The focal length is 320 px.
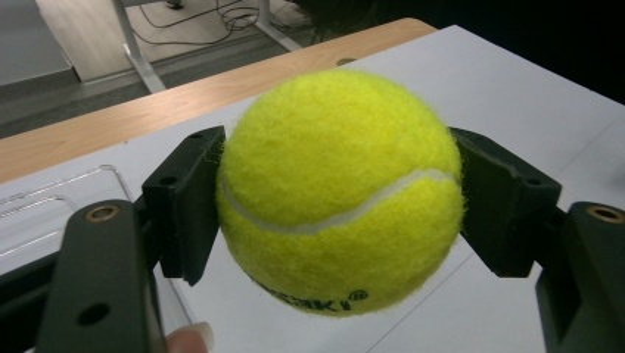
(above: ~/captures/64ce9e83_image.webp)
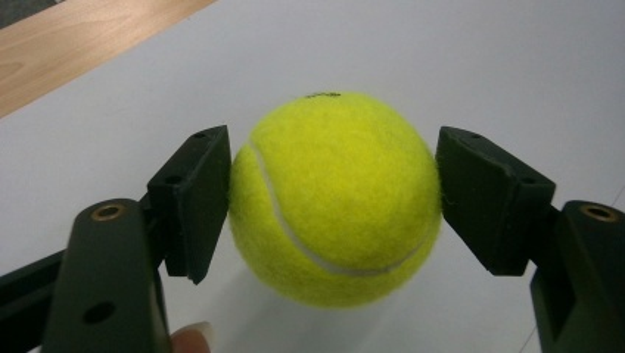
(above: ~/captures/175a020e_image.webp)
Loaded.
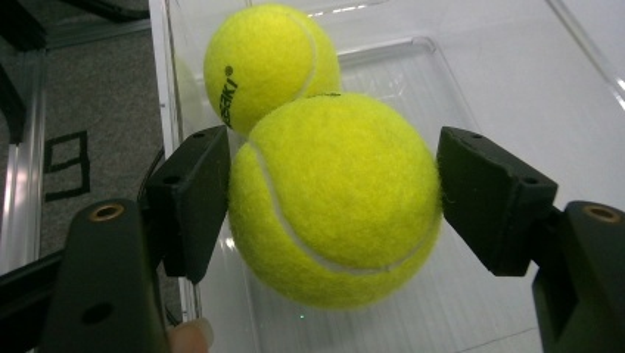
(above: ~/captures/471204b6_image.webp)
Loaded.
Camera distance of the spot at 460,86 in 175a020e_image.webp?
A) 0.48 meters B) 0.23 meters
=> B
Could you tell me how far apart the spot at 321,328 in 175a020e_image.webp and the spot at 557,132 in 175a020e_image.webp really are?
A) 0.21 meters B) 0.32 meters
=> A
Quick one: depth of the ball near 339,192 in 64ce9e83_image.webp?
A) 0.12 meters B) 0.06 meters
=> B
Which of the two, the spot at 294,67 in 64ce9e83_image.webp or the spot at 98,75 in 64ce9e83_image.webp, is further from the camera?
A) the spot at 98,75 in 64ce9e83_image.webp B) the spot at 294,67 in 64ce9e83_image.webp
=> A
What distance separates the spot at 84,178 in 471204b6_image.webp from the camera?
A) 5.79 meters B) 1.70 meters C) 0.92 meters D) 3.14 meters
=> C
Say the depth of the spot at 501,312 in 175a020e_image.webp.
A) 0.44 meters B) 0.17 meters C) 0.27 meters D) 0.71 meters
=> B
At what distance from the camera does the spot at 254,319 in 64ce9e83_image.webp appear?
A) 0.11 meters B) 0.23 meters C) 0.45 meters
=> B
